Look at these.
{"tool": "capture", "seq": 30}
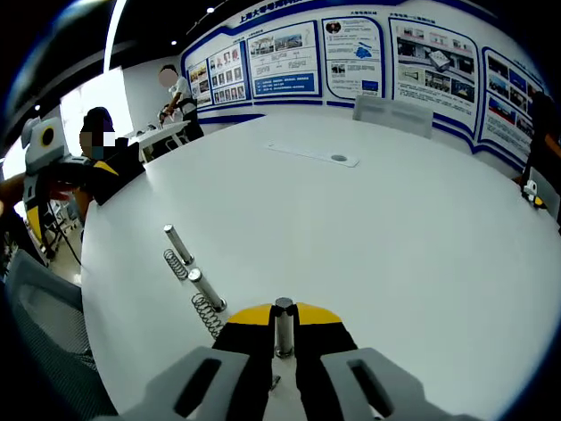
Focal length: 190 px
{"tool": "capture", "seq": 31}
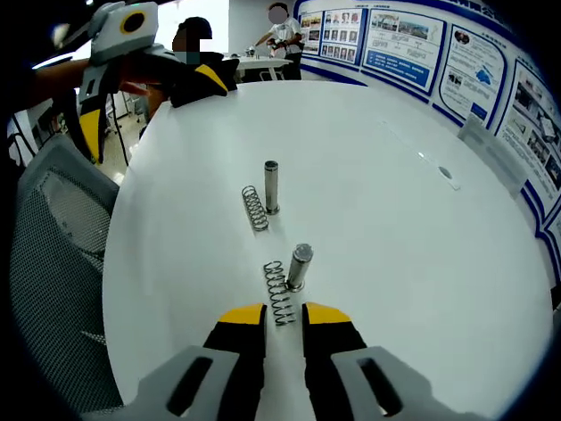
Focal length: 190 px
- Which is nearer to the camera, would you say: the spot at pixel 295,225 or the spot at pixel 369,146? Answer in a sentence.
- It looks like the spot at pixel 295,225 is nearer.
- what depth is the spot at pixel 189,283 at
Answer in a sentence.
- I'd estimate 14.1 centimeters.
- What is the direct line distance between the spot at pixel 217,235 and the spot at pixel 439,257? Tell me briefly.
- Straight line: 25.2 centimeters.
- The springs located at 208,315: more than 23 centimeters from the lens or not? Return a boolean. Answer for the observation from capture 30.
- False
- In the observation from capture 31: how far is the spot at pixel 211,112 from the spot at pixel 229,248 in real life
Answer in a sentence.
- That's roughly 37.6 centimeters.
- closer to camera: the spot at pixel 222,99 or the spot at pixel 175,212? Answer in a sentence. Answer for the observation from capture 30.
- Pretty sure it's the spot at pixel 175,212.
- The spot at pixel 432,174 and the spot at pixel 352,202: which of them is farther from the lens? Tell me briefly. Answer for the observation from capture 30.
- Probably the spot at pixel 432,174.
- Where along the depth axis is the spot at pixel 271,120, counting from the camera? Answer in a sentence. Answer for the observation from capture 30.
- Its depth is about 91.9 centimeters.
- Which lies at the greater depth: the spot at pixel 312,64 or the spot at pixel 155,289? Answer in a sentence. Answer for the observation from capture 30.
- The spot at pixel 312,64 is further away.
